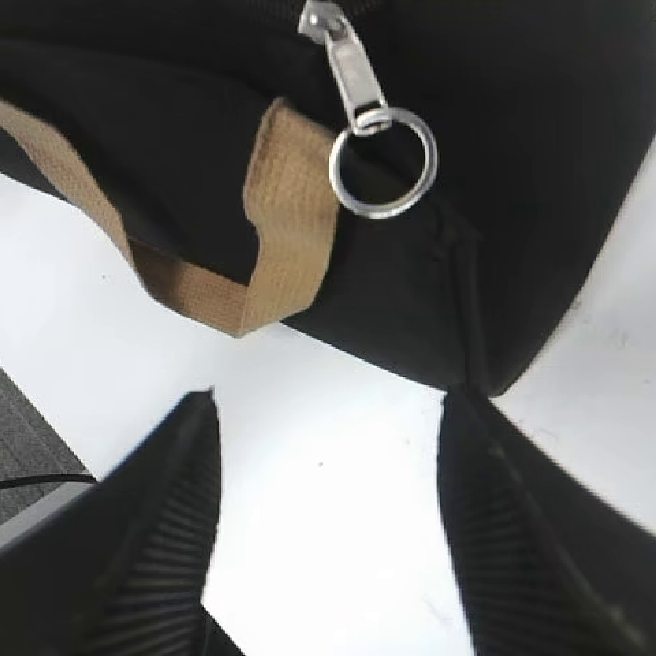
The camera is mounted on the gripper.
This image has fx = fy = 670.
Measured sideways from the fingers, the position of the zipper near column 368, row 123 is 1.0 centimetres right.
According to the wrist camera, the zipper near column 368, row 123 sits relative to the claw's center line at 4.6 centimetres up.
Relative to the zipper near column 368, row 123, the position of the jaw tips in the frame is lower.
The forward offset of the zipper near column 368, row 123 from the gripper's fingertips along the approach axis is 6.1 centimetres.
